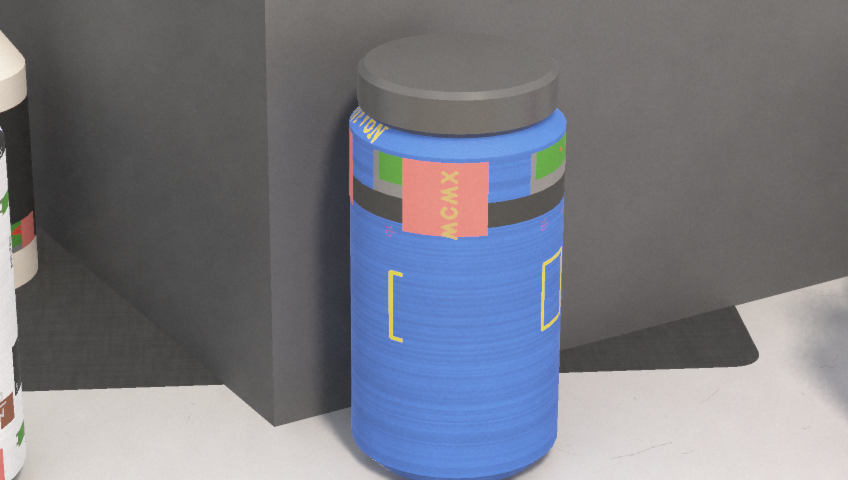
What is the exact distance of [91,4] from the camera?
878 mm

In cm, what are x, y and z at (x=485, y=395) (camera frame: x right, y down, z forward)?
(2.0, 5.0, 75.3)

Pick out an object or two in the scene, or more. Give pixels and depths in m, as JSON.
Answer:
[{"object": "jar", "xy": [456, 255], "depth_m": 0.733}]

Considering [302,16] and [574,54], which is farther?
[574,54]

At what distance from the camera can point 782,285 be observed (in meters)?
0.92

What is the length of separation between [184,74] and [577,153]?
14.3 cm

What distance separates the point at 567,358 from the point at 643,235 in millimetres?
54

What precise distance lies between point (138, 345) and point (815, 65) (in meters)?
0.28

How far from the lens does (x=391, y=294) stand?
0.75 m

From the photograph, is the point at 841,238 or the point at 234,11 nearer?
the point at 234,11

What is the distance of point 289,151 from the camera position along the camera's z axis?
0.78 meters

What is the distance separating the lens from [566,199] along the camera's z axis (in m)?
0.84

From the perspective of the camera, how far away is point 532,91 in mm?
725

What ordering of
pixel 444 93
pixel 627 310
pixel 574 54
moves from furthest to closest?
pixel 627 310, pixel 574 54, pixel 444 93

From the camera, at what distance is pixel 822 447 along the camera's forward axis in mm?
797

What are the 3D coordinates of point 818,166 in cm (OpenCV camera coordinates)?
(15.2, -2.8, 90.4)

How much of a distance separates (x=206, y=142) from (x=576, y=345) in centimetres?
16.2

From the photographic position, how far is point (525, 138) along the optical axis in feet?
2.39
